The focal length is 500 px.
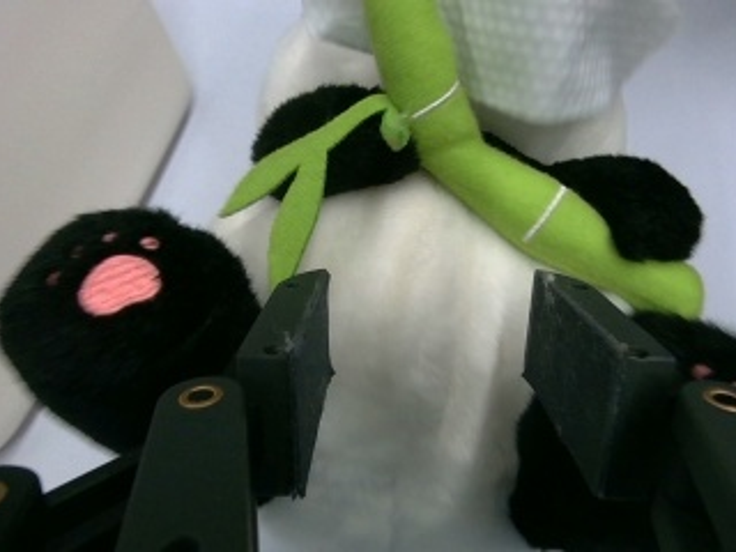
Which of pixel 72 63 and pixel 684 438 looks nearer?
pixel 684 438

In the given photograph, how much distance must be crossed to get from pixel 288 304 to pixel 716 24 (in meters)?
0.33

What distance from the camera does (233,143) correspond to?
291 mm

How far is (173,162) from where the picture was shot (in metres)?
0.29

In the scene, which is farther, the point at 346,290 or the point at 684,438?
the point at 346,290

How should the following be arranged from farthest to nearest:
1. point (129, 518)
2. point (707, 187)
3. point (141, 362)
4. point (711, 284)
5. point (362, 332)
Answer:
point (707, 187), point (711, 284), point (362, 332), point (141, 362), point (129, 518)

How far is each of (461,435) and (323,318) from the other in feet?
0.13

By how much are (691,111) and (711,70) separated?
0.03 m

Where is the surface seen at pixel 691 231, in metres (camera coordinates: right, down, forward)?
(0.073, -0.010, 0.109)

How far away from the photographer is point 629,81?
270 mm

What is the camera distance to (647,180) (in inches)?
4.47

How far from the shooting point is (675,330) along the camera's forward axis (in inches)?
3.60

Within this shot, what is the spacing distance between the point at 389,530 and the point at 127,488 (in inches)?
3.28

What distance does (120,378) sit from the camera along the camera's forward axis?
8.2 cm

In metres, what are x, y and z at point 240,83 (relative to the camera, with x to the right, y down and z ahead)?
(-0.079, -0.120, 0.314)

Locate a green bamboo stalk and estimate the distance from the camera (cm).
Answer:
[474, 162], 13.4 cm

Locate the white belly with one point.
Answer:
(405,449)

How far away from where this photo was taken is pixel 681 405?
0.07m

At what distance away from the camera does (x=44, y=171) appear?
21.0cm
